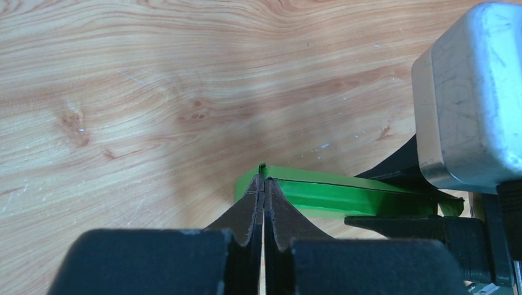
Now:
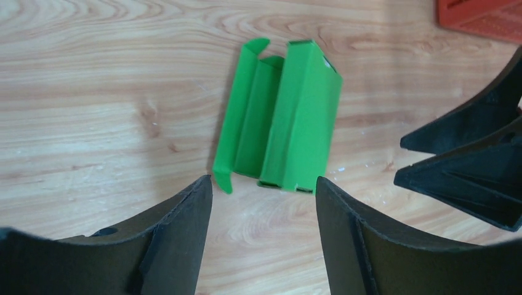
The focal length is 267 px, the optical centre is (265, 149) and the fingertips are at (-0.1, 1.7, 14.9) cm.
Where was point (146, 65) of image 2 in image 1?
[57, 63]
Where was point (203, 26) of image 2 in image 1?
[121, 6]
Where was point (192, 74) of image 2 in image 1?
[119, 64]
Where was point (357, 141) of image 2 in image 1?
[340, 109]
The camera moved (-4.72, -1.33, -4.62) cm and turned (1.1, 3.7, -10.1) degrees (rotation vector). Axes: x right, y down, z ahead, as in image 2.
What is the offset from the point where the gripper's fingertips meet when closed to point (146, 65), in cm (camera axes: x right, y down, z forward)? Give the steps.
Match in image 1: (57, 63)
Lens distortion: small
Corrected for the turn = (57, 63) rotated by (-1.1, -3.7, 10.1) degrees = (49, 26)
Disparity in x = 49 − 146 = -97 px
Pixels from centre = 49 − 265 = -216 px
Depth = (focal length × move right − pixels from centre × move ahead) / disparity = (267 × (-4.72) − (-216) × (-4.62)) / (-97) = (-1260.24 − 997.92) / (-97) = -2258.16 / (-97) = 23.3 cm
Right of the camera ≈ -10.5 cm
Down from the camera ≈ -7.5 cm
Offset = (right, down, depth) − fingertips = (-10.5, -7.5, 23.3) − (-0.1, 1.7, 14.9) = (-10.4, -9.2, 8.4) cm
Between the fingers? no
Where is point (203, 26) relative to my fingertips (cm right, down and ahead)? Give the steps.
Match in image 1: (121, 6)
Lens distortion: small
Corrected for the turn = (121, 6) rotated by (-1.1, -3.7, 10.1) degrees = (128, -17)
Disparity in x = 128 − 203 = -75 px
Pixels from centre = 128 − 265 = -137 px
Depth = (focal length × move right − pixels from centre × move ahead) / disparity = (267 × (-4.72) − (-137) × (-4.62)) / (-75) = (-1260.24 − 632.94) / (-75) = -1893.18 / (-75) = 25.2 cm
Right of the camera ≈ -5.9 cm
Down from the camera ≈ -11.8 cm
Offset = (right, down, depth) − fingertips = (-5.9, -11.8, 25.2) − (-0.1, 1.7, 14.9) = (-5.8, -13.5, 10.3) cm
Between the fingers? no
